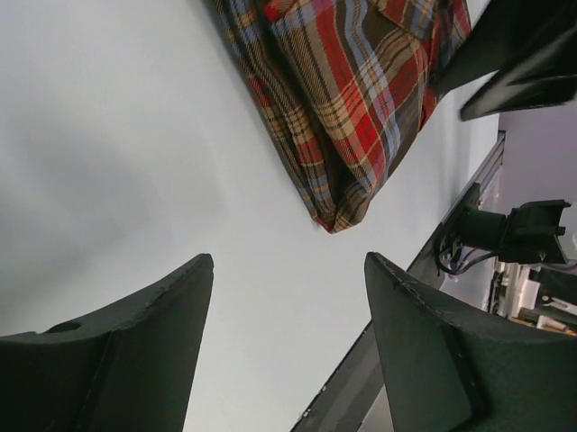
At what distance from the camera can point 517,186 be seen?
0.789 metres

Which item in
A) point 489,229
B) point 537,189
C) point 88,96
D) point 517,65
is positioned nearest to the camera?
point 88,96

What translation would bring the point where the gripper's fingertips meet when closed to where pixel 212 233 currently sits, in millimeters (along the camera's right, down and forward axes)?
(-41, -7, 48)

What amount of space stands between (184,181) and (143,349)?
0.357ft

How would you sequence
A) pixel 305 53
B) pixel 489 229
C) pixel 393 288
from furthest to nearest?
pixel 489 229 → pixel 305 53 → pixel 393 288

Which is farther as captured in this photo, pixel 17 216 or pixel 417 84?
pixel 417 84

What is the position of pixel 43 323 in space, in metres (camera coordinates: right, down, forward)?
(-0.097, 0.043, 0.139)

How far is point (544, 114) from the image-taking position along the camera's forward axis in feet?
2.276

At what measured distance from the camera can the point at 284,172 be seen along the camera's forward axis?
0.235 m

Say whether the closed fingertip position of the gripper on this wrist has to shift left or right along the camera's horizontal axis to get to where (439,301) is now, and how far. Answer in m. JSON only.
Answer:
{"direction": "right", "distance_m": 0.041}

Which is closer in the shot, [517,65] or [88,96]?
[88,96]

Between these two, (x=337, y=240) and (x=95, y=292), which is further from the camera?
(x=337, y=240)

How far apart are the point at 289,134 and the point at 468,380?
0.170 metres

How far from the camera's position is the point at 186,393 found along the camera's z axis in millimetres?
113

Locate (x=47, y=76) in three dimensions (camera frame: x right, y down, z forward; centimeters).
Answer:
(-8.6, -4.9, 12.6)

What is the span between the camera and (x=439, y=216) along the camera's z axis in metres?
0.513

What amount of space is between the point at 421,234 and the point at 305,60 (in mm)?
356

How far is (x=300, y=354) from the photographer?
0.292 metres

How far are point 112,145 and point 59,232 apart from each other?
4.1cm

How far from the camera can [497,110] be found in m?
0.263

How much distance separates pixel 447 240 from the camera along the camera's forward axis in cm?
52.5

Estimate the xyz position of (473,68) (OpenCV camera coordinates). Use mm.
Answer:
(150, -118, 286)

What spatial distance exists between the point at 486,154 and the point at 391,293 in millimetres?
666

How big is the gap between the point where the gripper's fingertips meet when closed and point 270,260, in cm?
9.3

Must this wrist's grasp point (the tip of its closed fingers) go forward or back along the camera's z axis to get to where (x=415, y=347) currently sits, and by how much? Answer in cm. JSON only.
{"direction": "back", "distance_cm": 5.9}

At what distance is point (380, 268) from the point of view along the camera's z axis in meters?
0.126

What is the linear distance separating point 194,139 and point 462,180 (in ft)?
1.704
